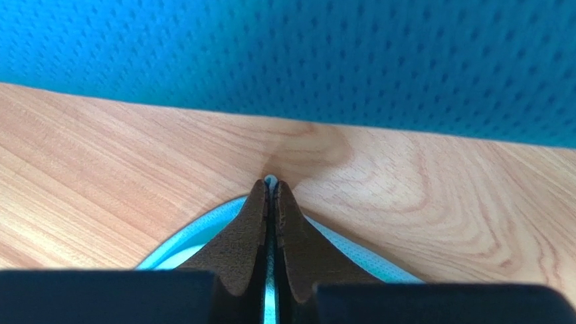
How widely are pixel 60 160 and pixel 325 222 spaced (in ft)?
0.323

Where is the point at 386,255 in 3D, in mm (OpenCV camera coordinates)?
(38, 35, 168)

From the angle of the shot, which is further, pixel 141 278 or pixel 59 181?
pixel 59 181

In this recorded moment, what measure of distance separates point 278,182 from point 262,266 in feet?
0.219

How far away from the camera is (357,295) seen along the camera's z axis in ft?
0.109

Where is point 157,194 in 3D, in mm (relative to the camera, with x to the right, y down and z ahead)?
(-48, 12, 158)

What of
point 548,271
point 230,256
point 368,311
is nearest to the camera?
point 368,311

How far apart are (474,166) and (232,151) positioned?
3.17 inches

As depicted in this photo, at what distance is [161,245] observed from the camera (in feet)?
0.550

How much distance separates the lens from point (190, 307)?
0.032 meters

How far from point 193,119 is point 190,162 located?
1.7 centimetres

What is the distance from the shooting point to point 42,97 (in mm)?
139

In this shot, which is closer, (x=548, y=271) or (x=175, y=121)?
(x=175, y=121)

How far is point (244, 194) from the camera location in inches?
6.12

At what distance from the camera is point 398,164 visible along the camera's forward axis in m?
0.146

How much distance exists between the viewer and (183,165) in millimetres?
150

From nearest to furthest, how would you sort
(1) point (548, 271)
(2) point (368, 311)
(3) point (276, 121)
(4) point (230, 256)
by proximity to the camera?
(2) point (368, 311)
(4) point (230, 256)
(3) point (276, 121)
(1) point (548, 271)

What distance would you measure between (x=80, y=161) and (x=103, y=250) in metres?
0.043

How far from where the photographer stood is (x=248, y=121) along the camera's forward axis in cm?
14.0

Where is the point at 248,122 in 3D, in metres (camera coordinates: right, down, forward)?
(-0.013, -0.013, 0.140)

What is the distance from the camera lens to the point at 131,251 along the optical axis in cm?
17.4

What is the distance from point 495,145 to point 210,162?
0.094 meters

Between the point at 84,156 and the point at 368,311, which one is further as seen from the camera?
the point at 84,156
